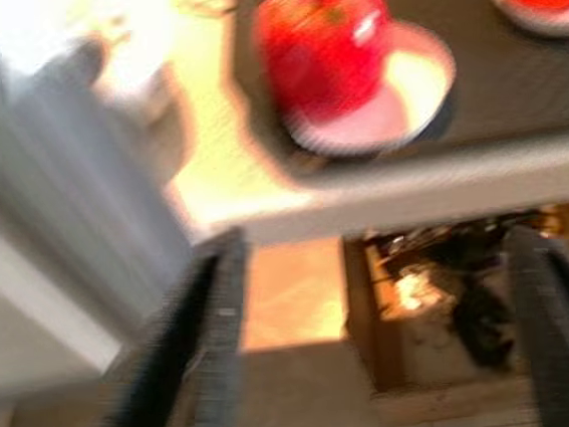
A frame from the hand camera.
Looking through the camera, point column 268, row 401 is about 117.5 centimeters away.
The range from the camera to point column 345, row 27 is 37.9 centimeters.
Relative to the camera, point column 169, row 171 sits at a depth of 43.9 centimeters.
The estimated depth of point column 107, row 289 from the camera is 33.4 centimeters.
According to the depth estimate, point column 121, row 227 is 32.6 centimeters from the camera.
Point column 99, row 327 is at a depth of 35.1 centimeters.
